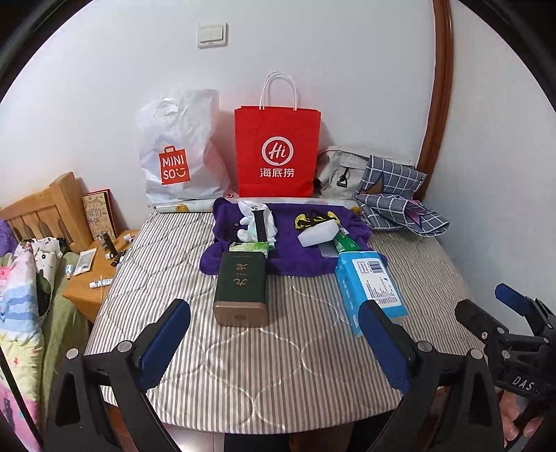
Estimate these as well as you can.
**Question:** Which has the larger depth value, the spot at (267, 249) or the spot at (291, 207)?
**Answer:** spot at (291, 207)

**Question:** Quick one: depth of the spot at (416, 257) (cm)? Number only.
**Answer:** 48.7

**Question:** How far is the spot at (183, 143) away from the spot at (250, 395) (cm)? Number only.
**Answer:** 55.0

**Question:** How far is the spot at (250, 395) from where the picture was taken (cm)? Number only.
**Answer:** 24.9

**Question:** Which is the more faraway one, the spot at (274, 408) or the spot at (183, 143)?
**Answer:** spot at (183, 143)

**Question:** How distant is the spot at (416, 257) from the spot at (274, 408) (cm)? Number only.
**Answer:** 49.8

